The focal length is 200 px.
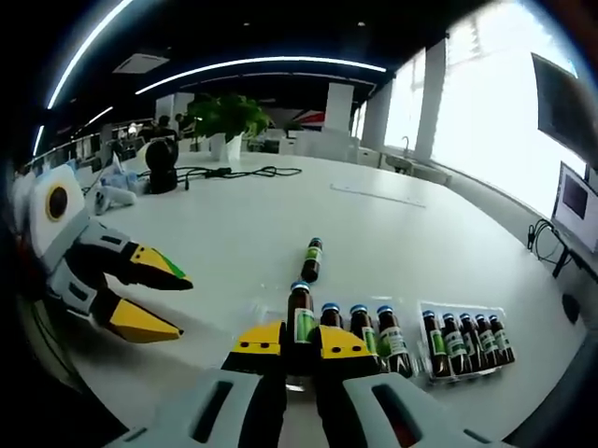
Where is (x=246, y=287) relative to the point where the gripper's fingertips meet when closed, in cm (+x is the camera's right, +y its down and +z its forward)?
(-7.2, 0.2, 5.5)

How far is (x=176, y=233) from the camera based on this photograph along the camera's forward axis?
246 mm

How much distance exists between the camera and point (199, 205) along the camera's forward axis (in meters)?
0.341

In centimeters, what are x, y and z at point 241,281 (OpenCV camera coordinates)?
(-6.7, 5.3, 18.8)

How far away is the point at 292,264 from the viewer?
0.734ft

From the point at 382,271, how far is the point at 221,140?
2.651ft

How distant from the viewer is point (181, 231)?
0.255 meters

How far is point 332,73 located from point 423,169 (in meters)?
4.176

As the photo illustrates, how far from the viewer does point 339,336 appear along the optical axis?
0.286 ft

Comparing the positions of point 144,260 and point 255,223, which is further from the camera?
point 255,223

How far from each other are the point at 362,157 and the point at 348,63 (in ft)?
8.039

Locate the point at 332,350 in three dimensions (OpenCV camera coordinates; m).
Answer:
(0.011, 0.055, 0.077)

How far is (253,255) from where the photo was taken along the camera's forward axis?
23.1 cm

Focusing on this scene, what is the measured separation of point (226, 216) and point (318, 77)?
554.4 cm

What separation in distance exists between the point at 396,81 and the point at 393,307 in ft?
15.152

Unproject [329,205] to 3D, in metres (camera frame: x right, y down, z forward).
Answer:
(0.045, -0.049, 0.406)

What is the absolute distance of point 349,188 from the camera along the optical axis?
55.0 centimetres

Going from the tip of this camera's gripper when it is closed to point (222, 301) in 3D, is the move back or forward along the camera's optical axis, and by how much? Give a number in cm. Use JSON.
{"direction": "forward", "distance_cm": 3.4}

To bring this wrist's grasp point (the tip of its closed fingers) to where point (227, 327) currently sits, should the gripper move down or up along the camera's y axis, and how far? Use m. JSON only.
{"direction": "down", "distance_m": 0.025}

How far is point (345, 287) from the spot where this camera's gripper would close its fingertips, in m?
0.077

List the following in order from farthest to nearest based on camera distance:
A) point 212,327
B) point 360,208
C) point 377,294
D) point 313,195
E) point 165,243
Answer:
point 313,195, point 360,208, point 165,243, point 377,294, point 212,327

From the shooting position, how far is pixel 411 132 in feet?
8.036

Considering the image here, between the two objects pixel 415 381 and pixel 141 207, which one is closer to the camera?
pixel 415 381

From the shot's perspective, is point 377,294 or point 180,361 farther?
point 377,294

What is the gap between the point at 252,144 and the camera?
366.7 cm

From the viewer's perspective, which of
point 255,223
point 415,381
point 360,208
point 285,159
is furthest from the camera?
point 285,159

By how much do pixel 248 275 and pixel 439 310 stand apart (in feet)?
0.700
